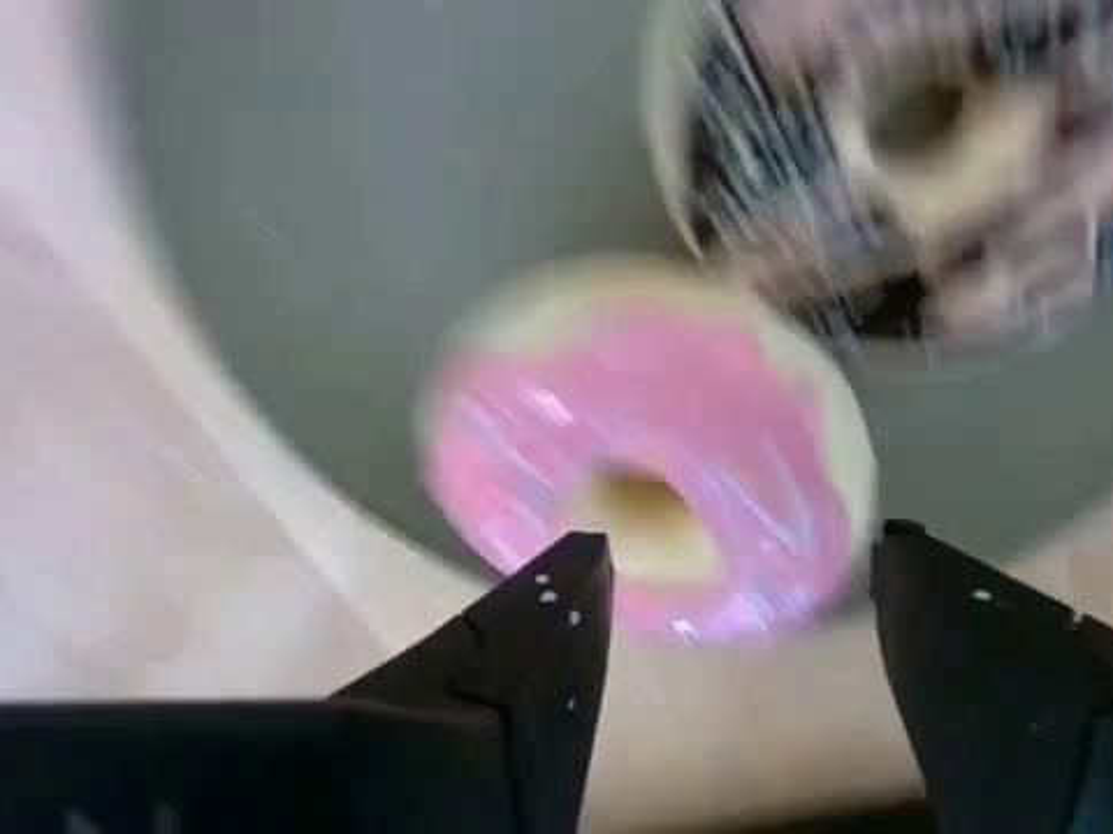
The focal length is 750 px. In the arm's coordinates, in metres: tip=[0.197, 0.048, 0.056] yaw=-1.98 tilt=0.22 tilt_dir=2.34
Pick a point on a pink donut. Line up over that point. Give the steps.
Pink donut: pixel (645, 452)
Going straight down, the gripper lands at: (744, 467)
Error right in the image ≈ -0.016 m
Error up in the image ≈ 0.003 m
Image right, in the arm's axes = (cos(yaw), sin(yaw)) = (cos(-1.98), sin(-1.98)) = (-0.398, -0.917)
Image up, in the arm's axes = (-sin(yaw), cos(yaw)) = (0.917, -0.398)
Move = error right * image right + error up * image up = -0.016 * (-0.398, -0.917) + 0.003 * (0.917, -0.398) = (0.009, 0.013) m
Target = tip + move = (0.197, 0.048) + (0.009, 0.013) = (0.206, 0.061) m
Distance to move = sqrt(0.009^2 + 0.013^2) = 0.016 m
Lined up to begin with (within 0.02 m)? 0.016 < 0.02, so yes
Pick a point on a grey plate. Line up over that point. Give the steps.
Grey plate: pixel (342, 209)
Going straight down, the gripper lands at: (744, 467)
Error right in the image ≈ -0.077 m
Error up in the image ≈ 0.033 m
Image right, in the arm's axes = (cos(yaw), sin(yaw)) = (cos(-1.98), sin(-1.98)) = (-0.398, -0.917)
Image up, in the arm's axes = (-sin(yaw), cos(yaw)) = (0.917, -0.398)
Move = error right * image right + error up * image up = -0.077 * (-0.398, -0.917) + 0.033 * (0.917, -0.398) = (0.061, 0.057) m
Target = tip + move = (0.197, 0.048) + (0.061, 0.057) = (0.258, 0.105) m
Distance to move = sqrt(0.061^2 + 0.057^2) = 0.083 m
Lined up to begin with (within 0.02 m)? 0.083 >= 0.02, so no
